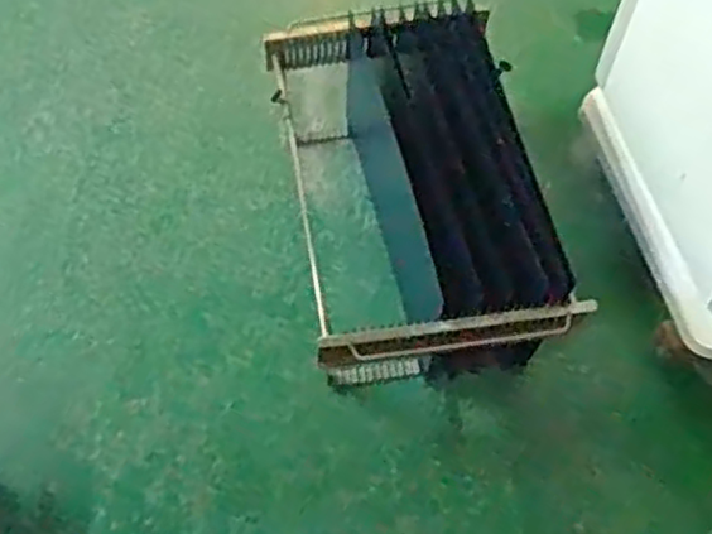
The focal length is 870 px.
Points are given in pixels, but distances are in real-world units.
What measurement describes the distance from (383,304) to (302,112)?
486 mm

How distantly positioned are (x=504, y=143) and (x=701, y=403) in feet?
2.03

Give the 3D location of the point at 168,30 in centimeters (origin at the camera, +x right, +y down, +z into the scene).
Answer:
(-45.5, -56.6, 206.4)

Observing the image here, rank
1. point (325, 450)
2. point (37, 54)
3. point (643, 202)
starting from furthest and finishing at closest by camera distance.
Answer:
1. point (37, 54)
2. point (643, 202)
3. point (325, 450)

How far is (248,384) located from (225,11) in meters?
1.01

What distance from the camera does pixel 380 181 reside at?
1.79 meters

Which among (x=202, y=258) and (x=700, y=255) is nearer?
(x=700, y=255)

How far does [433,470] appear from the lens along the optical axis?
4.957 ft

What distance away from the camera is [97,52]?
200.8 centimetres

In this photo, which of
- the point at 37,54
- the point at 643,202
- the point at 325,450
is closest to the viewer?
the point at 325,450

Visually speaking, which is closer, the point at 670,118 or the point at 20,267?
the point at 670,118

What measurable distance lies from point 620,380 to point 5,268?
47.68 inches

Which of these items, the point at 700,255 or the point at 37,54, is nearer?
the point at 700,255

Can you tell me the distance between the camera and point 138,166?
6.024ft

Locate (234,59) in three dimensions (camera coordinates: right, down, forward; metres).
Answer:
(-0.294, -0.489, 2.044)

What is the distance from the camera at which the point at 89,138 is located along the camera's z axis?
187.9 centimetres

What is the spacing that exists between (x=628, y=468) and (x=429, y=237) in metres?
0.56

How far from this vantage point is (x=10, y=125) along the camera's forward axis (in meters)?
1.91

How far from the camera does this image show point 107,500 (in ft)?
4.76

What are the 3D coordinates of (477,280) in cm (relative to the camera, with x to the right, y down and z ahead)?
(19.1, 2.3, 140.7)

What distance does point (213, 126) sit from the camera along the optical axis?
1.92 metres

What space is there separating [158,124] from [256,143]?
0.747ft

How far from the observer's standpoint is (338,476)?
4.908 feet
